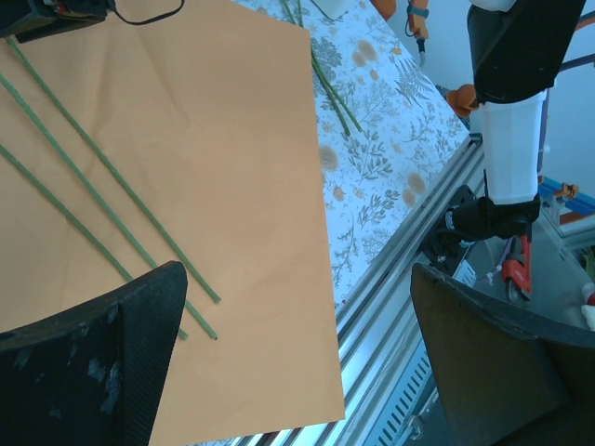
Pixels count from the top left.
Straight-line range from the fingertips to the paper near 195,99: 353mm.
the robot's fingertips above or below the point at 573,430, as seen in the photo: Above.
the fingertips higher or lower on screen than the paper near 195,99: Lower.
